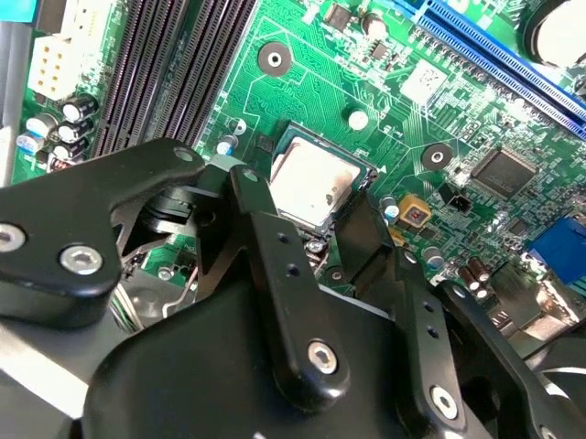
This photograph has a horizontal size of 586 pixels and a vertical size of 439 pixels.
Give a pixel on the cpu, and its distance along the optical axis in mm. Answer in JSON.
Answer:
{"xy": [317, 184], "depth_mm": 150}

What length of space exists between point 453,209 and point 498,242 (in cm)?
3.1

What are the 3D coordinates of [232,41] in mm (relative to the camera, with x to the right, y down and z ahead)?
(-20, -59, 121)

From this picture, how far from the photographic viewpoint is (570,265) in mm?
147

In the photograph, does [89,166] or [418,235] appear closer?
[89,166]

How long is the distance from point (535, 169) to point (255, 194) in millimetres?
119

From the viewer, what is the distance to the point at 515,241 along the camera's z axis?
0.168 meters

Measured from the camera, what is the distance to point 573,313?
153 mm

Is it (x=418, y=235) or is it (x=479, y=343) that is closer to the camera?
(x=479, y=343)

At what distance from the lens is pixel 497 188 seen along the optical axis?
0.498ft

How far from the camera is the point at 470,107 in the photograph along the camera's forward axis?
0.446 ft

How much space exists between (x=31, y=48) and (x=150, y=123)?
2.13 inches

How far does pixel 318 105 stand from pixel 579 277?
0.406 ft

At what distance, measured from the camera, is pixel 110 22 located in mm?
125

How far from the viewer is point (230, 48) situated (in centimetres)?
12.2

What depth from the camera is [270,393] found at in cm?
6.1

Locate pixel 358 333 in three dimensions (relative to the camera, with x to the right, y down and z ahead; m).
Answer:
(0.015, 0.027, 0.083)

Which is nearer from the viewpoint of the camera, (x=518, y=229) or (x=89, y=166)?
(x=89, y=166)
